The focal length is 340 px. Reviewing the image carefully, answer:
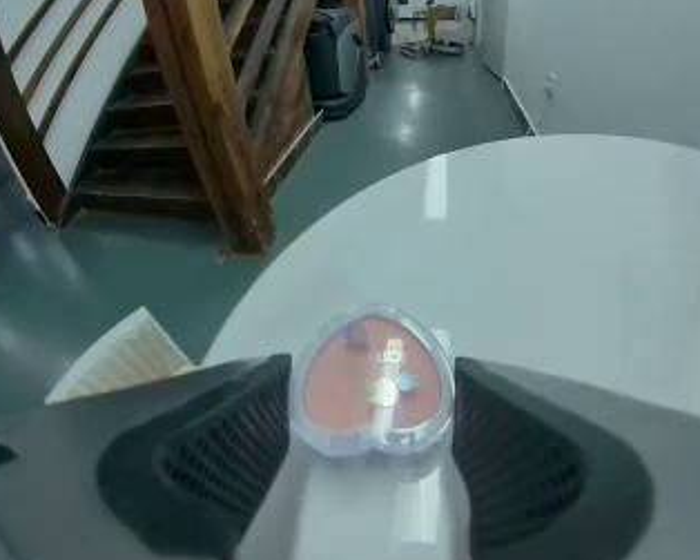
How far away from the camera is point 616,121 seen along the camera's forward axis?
0.75 metres

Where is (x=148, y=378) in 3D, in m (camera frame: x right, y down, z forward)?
(-0.175, 0.092, 0.282)

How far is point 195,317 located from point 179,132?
1.07 meters

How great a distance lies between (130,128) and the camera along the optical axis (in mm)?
1757

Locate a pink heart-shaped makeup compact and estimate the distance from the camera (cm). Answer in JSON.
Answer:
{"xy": [366, 380], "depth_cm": 10.8}

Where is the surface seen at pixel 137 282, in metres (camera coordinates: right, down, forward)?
(-0.885, 0.042, 1.319)

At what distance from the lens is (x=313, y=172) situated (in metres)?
1.71

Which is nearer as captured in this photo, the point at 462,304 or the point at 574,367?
the point at 574,367

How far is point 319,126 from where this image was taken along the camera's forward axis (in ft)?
6.71

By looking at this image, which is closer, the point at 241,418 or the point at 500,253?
the point at 241,418

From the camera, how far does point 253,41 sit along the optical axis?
1109 millimetres

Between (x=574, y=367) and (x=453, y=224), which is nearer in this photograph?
(x=574, y=367)

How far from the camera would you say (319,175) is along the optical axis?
1.69 metres

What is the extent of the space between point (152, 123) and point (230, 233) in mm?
1085

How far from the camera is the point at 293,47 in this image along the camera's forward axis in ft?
5.01

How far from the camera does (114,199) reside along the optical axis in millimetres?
1586

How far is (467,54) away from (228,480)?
4237 mm

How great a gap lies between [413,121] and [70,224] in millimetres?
2237
